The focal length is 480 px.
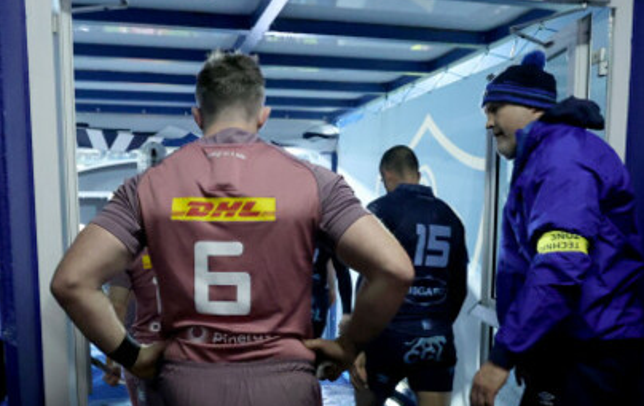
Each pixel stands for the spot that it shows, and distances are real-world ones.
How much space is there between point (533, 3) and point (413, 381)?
1.94m

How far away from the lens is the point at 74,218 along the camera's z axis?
1799mm

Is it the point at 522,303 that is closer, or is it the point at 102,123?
the point at 522,303

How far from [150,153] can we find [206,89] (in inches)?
98.5

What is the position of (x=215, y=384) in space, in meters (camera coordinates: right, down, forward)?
(-0.30, 0.51, 1.32)

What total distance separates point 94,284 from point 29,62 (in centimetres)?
91

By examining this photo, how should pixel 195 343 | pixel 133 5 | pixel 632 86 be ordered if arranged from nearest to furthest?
pixel 195 343 < pixel 632 86 < pixel 133 5

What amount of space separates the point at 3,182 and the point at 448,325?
7.27 ft

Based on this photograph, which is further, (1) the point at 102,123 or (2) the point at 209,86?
(1) the point at 102,123

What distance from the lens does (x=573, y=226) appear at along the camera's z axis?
1650mm

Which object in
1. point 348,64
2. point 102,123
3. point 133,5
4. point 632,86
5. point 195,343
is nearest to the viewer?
point 195,343

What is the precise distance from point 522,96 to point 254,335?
57.9 inches

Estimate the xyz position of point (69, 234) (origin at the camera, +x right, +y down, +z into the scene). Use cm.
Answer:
(-98, 12, 179)

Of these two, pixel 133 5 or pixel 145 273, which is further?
pixel 133 5

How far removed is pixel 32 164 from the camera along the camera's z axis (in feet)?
5.49

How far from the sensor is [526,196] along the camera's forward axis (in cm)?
185

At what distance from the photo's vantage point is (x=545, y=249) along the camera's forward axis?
1.66 metres

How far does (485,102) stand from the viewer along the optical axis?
216cm

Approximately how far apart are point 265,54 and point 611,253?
3.37 metres

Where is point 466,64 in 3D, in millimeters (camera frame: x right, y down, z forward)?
(1272, -1235, 4382)

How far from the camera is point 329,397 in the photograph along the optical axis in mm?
4695

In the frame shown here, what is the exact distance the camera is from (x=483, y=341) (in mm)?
3133

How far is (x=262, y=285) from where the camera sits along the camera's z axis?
136 cm
